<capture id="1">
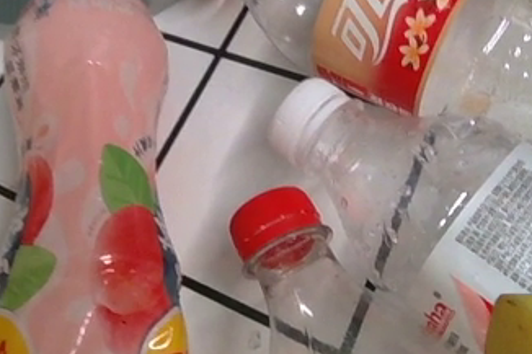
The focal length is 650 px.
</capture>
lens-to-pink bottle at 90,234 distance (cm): 19.8
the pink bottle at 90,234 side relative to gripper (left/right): left
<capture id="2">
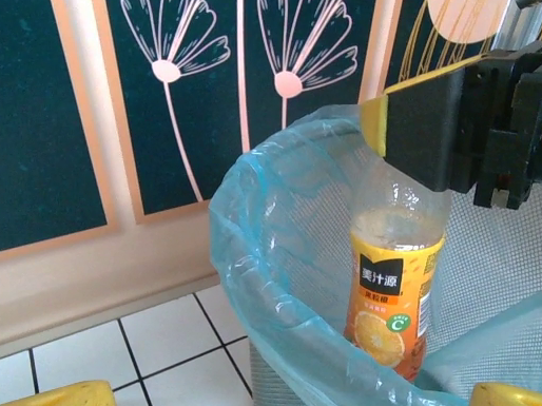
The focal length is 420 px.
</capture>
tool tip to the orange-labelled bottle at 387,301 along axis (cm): 16.7
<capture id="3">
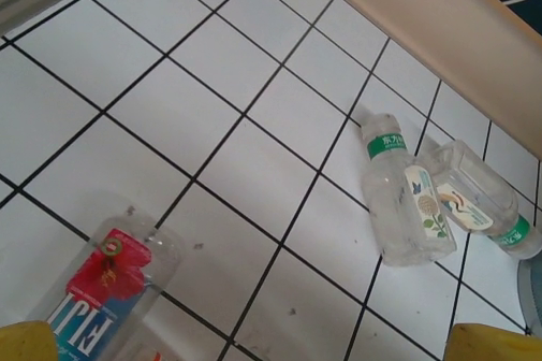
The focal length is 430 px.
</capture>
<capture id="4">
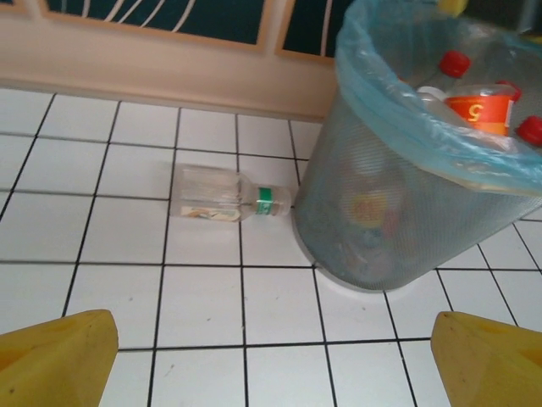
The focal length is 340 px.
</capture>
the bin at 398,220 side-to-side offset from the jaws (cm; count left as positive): -12.2
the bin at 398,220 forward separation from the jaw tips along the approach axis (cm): 21.4
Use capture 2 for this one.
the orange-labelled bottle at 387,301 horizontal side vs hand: right
